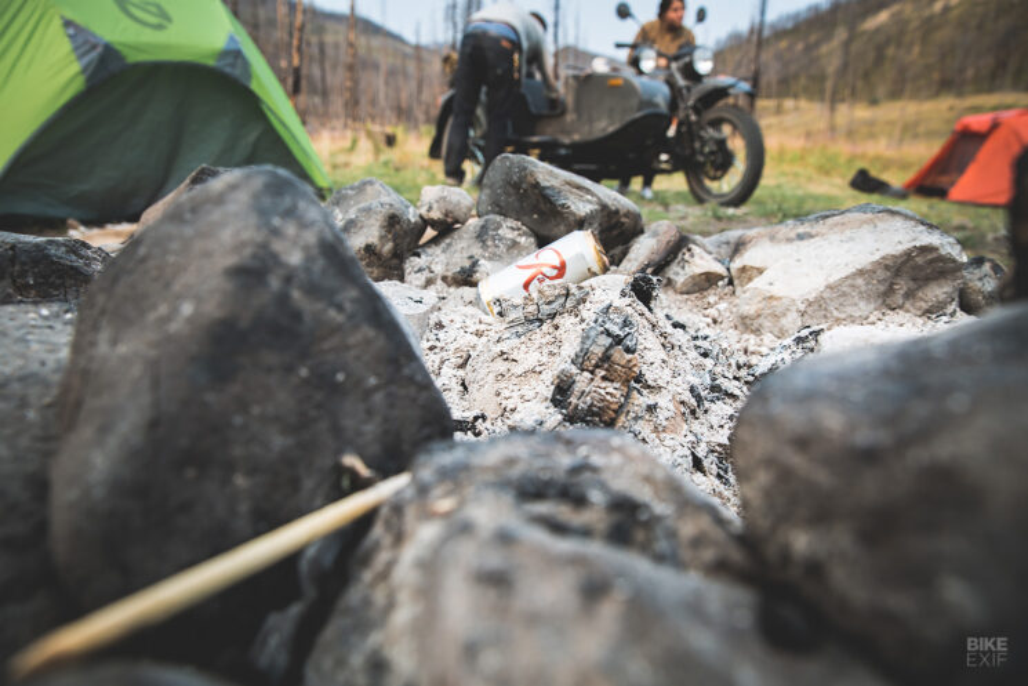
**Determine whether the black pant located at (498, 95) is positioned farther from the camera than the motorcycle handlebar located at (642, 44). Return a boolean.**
false

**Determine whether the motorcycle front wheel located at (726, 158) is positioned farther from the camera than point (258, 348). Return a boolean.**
true

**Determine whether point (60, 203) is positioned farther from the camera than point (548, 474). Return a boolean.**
true

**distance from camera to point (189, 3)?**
3.77 meters from the camera.

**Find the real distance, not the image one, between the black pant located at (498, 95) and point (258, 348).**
Just about 3.05 meters.

